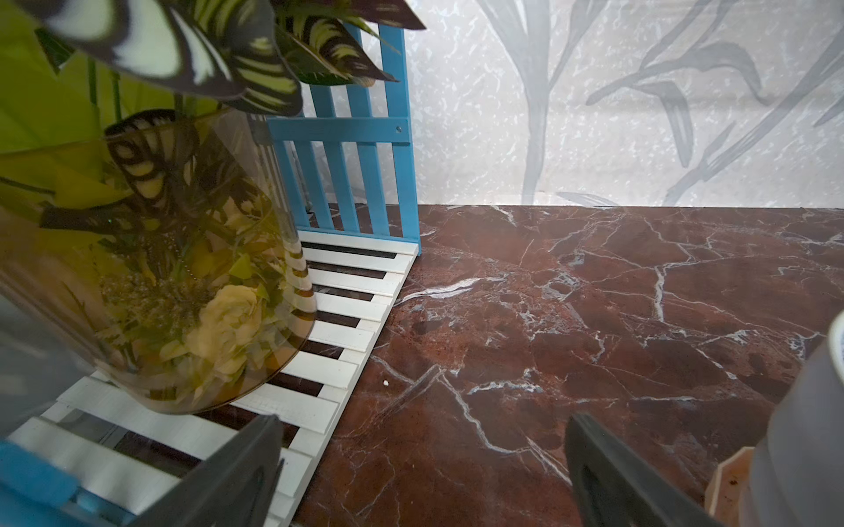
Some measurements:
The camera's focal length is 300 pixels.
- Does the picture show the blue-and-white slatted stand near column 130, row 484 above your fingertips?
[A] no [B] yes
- A
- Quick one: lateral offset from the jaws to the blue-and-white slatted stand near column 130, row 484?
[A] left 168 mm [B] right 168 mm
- A
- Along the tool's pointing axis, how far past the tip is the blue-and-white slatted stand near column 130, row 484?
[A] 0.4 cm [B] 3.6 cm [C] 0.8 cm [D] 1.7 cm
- B
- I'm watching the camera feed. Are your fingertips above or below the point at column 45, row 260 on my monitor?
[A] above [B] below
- B
